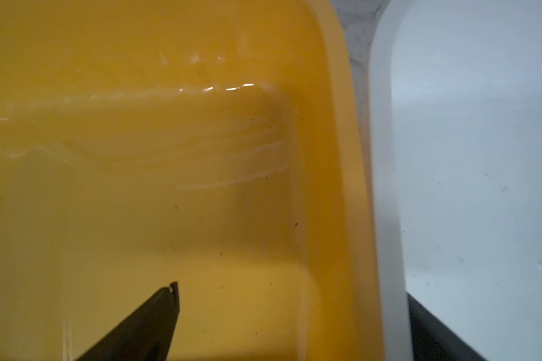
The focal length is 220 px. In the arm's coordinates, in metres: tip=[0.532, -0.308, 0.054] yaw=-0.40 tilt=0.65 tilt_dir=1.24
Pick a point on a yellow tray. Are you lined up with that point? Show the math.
Yellow tray: at (156, 142)
Where the gripper would land if it went straight down: (279, 274)
Error right in the image ≈ -0.082 m
Error up in the image ≈ 0.078 m
Image right, in the arm's axes = (cos(yaw), sin(yaw)) = (cos(-0.40), sin(-0.40)) = (0.921, -0.389)
Image up, in the arm's axes = (-sin(yaw), cos(yaw)) = (0.389, 0.921)
Move = error right × image right + error up × image up = -0.082 × (0.921, -0.389) + 0.078 × (0.389, 0.921) = (-0.045, 0.104) m
Goal = tip + move = (0.532, -0.308) + (-0.045, 0.104) = (0.487, -0.204) m
Distance to move = √((-0.045)² + 0.104²) = 0.113 m
Lined up (within 0.02 m)? 0.113 ≥ 0.02, so no
